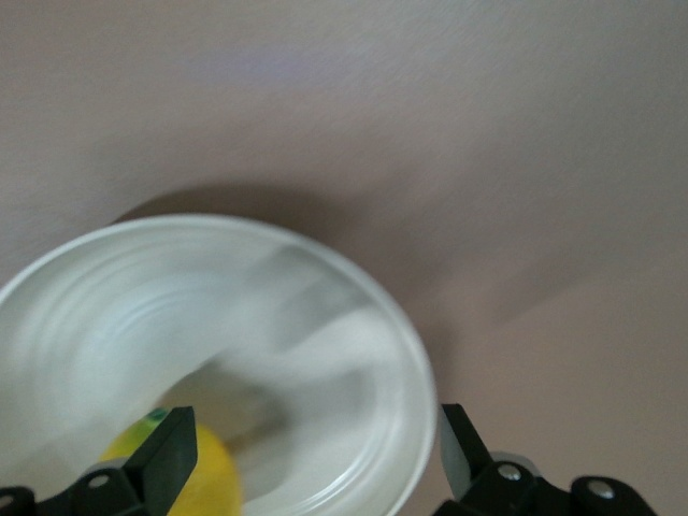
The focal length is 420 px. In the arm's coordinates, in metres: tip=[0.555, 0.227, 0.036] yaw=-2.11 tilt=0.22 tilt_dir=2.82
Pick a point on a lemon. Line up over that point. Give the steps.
Lemon: pixel (211, 493)
Spot straight below the gripper: (319, 360)
Error right in the picture ≈ -0.046 m
Error up in the picture ≈ -0.038 m
Picture right, in the arm's axes = (cos(yaw), sin(yaw)) = (cos(-2.11), sin(-2.11)) = (-0.513, -0.858)
Picture up, in the arm's axes = (-sin(yaw), cos(yaw)) = (0.858, -0.513)
Move = error right × picture right + error up × picture up = -0.046 × (-0.513, -0.858) + (-0.038) × (0.858, -0.513) = (-0.009, 0.059) m
Goal = tip + move = (0.555, 0.227) + (-0.009, 0.059) = (0.546, 0.286) m
Length of the move = √((-0.009)² + 0.059²) = 0.060 m
Lined up already (within 0.02 m)? 0.060 ≥ 0.02, so no
